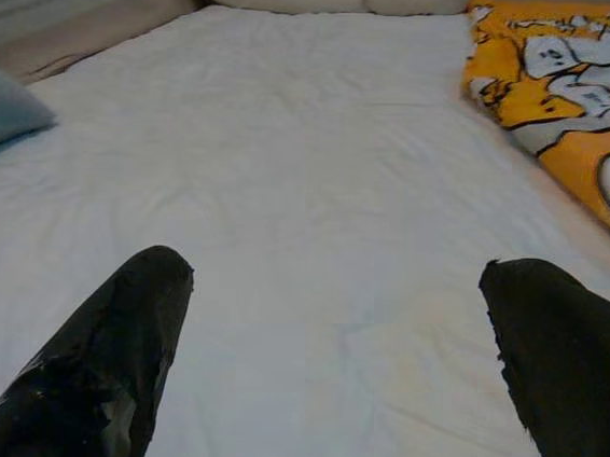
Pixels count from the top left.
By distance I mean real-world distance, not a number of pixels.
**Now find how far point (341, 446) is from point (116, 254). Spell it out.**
Twenty-six centimetres

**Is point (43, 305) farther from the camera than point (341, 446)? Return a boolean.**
True

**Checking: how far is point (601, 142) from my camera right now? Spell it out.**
Forty-five centimetres

